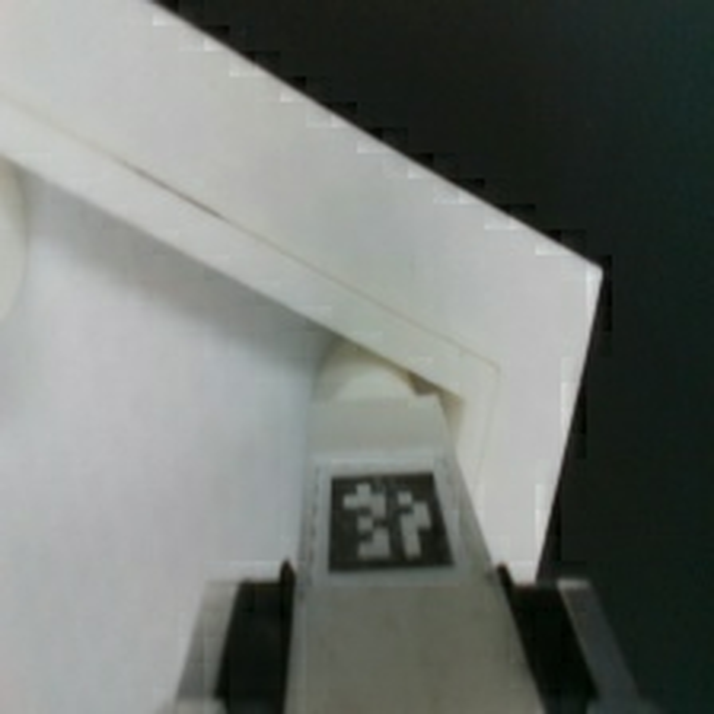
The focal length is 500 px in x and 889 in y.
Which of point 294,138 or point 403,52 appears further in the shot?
point 403,52

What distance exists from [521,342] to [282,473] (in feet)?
0.240

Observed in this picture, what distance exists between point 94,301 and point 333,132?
0.251ft

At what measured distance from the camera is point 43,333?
0.142 metres

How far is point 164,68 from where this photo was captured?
0.112 metres

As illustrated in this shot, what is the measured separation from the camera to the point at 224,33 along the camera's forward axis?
0.136m

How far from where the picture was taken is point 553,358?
12.5cm

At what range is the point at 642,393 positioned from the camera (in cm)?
15.8

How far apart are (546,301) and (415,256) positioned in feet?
0.109

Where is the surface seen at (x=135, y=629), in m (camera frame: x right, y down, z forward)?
(-0.070, 0.048, 0.156)

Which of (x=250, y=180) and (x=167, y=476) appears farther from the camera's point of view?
(x=167, y=476)

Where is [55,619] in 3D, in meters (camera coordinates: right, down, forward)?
(-0.094, 0.046, 0.154)

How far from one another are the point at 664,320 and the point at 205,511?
144mm

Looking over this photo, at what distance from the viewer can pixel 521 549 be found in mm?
131

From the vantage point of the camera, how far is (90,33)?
0.110 meters

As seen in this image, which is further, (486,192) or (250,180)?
(486,192)

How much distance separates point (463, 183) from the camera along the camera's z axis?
5.75 inches

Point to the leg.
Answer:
(390, 543)
